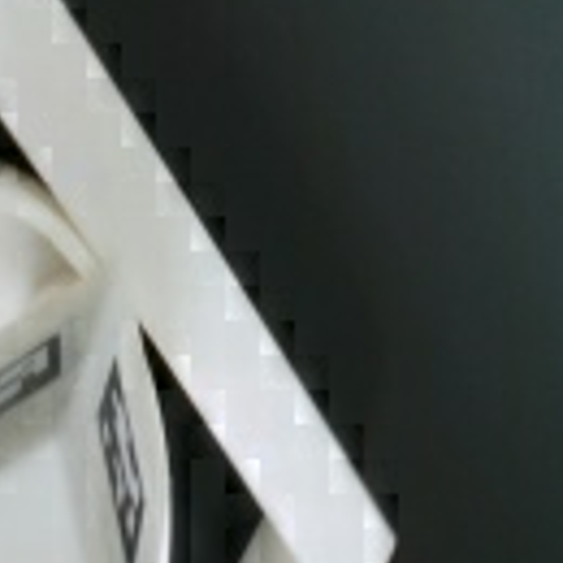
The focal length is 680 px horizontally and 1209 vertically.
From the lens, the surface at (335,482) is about 186 mm away.
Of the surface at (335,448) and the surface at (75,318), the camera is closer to the surface at (75,318).
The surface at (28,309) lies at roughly 169 mm from the camera.
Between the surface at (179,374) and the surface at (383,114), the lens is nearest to the surface at (179,374).
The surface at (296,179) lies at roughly 205 mm from the camera.
